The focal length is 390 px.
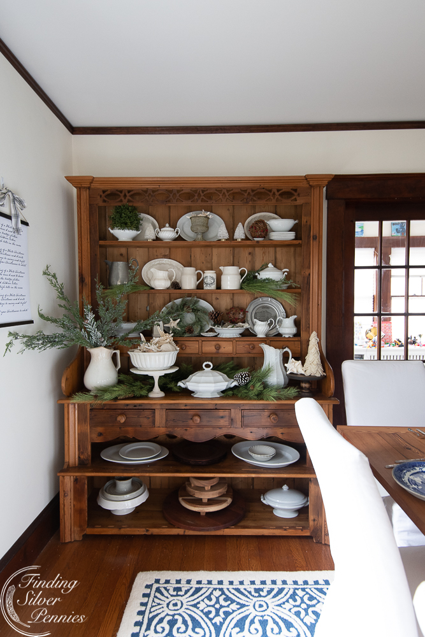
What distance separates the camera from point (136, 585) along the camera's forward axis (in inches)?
69.9

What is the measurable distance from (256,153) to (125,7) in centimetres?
123

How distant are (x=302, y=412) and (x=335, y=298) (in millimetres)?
1605

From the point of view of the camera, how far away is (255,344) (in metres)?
2.38

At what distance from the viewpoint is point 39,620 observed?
5.22 feet

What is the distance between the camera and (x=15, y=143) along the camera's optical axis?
1852 millimetres

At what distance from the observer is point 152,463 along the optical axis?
2250mm

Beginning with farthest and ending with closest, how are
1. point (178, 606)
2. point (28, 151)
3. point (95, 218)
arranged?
1. point (95, 218)
2. point (28, 151)
3. point (178, 606)

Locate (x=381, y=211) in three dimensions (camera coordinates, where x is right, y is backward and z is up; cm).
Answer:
(115, -267, 73)

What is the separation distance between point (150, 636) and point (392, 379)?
1545mm

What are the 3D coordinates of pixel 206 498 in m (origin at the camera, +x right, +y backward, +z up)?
(-0.04, -2.25, -1.03)

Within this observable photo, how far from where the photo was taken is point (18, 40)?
1.70 meters

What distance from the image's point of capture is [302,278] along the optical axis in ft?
7.75

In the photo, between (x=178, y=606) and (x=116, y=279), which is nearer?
(x=178, y=606)

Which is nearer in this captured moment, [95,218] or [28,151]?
[28,151]

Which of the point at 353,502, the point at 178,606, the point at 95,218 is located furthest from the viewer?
the point at 95,218

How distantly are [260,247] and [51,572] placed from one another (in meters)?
2.11

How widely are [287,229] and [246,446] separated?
53.5 inches

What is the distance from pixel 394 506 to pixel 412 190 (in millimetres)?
1909

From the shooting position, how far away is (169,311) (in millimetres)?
2469

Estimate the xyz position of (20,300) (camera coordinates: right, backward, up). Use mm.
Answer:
(-915, -1858, 83)

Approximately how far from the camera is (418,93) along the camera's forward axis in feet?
7.10

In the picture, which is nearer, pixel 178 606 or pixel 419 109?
pixel 178 606
